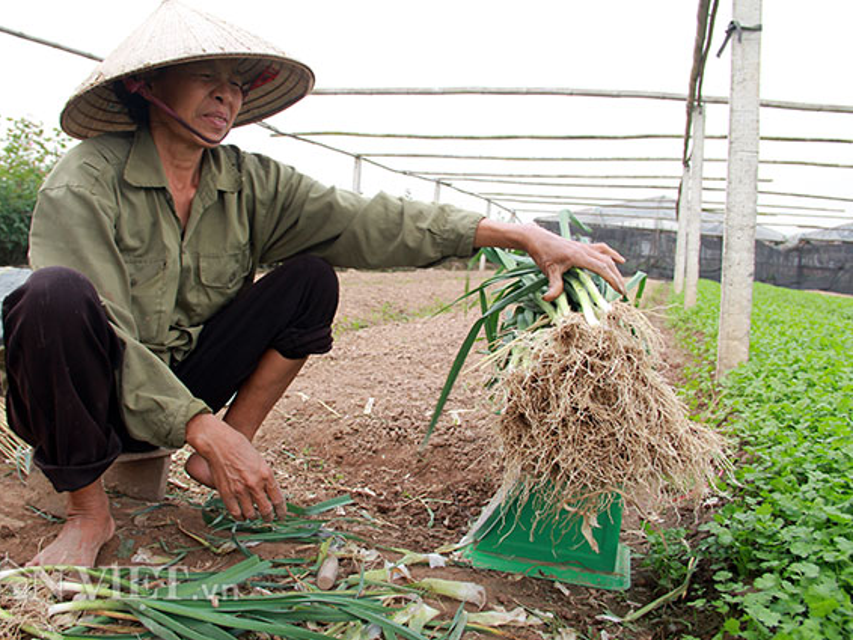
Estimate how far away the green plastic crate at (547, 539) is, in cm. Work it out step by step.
Endpoints: (464, 551), (630, 555)
Real size ≈ 39.7 cm
Size in pixels = √((630 − 464)² + (555 − 551)²) = 166 px
Focal length ≈ 710 px
Depth = focal length × real size / size in pixels = 710 × 39.7 / 166 = 169.8 cm
